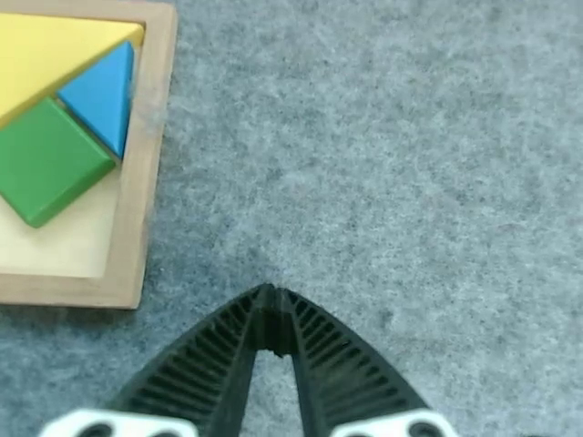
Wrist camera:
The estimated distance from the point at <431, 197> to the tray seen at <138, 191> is 10.7 centimetres.
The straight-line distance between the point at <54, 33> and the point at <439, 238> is 16.6 centimetres.
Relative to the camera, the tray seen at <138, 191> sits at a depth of 14.4 centimetres.
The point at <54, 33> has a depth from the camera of 15.6 centimetres.
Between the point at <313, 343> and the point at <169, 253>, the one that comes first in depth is the point at <313, 343>.
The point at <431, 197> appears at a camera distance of 15.8 centimetres.
